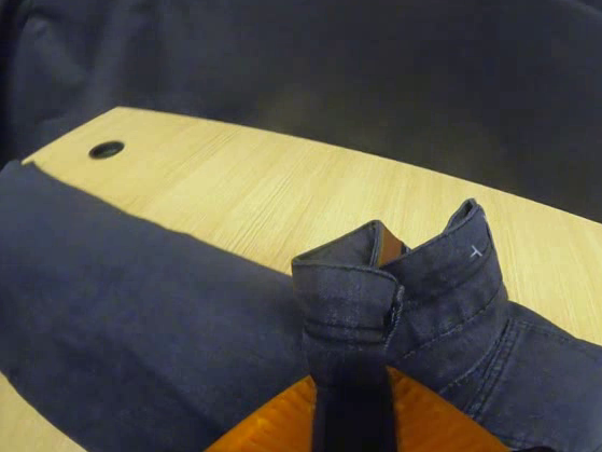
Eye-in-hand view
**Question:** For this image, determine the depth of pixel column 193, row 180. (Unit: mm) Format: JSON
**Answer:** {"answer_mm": 399}

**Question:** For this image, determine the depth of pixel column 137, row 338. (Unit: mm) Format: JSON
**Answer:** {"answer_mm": 213}

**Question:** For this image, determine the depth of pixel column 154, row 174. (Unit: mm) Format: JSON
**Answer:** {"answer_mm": 407}

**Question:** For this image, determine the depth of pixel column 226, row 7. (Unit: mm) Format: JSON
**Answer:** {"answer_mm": 373}

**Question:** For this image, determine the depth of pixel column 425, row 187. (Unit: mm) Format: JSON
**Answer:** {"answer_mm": 408}

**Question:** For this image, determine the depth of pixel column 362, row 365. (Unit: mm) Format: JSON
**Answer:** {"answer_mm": 121}

